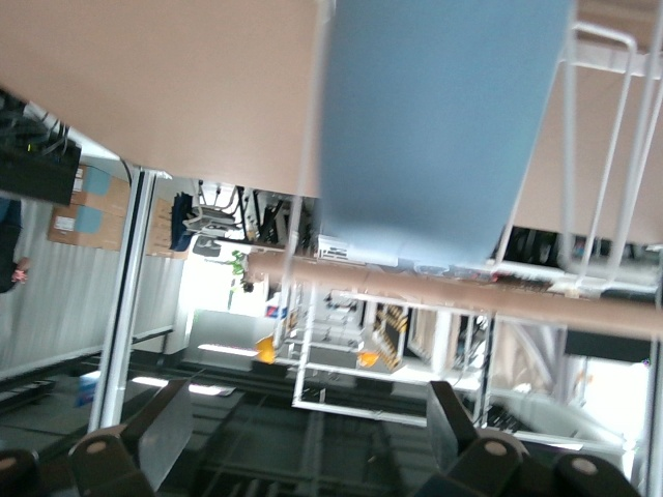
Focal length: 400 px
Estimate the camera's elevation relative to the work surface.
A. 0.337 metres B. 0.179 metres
B
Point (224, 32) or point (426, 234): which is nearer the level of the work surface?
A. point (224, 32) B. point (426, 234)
A
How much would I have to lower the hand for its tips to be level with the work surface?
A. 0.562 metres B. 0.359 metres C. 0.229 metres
C
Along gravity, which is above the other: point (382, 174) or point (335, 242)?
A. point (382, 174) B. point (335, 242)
B
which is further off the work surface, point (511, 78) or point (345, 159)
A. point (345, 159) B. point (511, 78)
A
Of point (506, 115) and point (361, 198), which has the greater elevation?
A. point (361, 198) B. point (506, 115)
A
